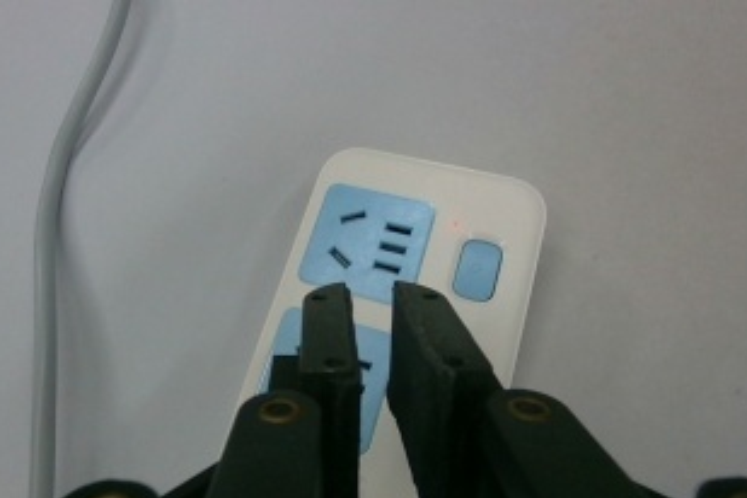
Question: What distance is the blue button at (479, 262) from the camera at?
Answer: about 15.4 centimeters

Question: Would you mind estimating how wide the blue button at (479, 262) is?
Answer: about 1.2 centimeters

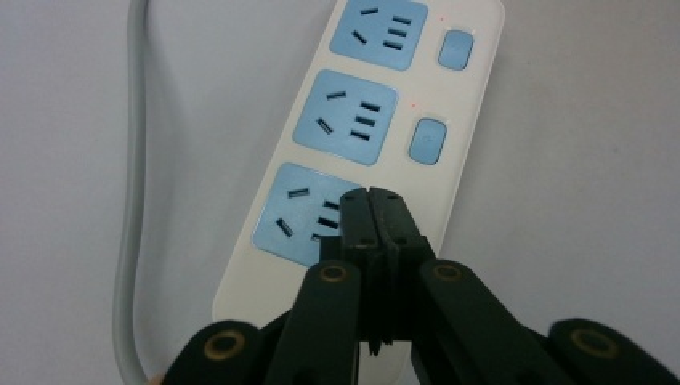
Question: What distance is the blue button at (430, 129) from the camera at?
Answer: about 13.8 centimeters

